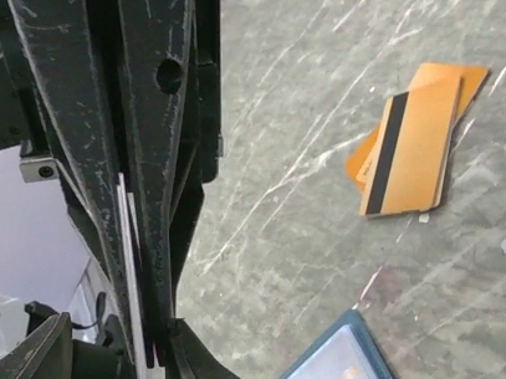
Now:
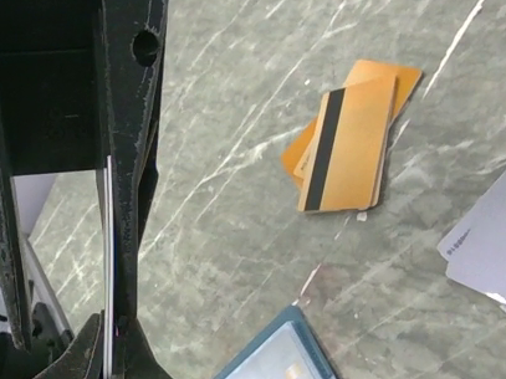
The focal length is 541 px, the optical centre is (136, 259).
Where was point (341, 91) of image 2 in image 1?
[404, 95]
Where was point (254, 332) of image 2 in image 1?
[313, 337]
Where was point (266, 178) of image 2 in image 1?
[329, 185]
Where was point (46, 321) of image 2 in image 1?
[116, 332]
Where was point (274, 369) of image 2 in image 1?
[330, 373]
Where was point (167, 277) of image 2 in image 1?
[231, 286]
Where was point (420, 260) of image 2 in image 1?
[484, 259]
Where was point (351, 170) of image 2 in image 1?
[413, 172]
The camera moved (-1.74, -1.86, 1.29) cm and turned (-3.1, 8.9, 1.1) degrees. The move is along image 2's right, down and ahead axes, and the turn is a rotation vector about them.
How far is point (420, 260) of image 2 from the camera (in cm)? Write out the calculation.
Same point in image 1: (484, 259)
Lens distortion: small
With the camera's turn undone = (484, 259) rotated by (3.1, -8.9, -1.1) degrees = (375, 225)
Parallax in x = 375 − 420 = -45 px
Pixels from centre = 375 − 136 = 239 px
Depth = (focal length × move right − pixels from centre × move ahead) / parallax = (541 × (-1.74) − 239 × 1.29) / (-45) = (-941.34 − 308.31) / (-45) = -1249.65 / (-45) = 27.8 cm
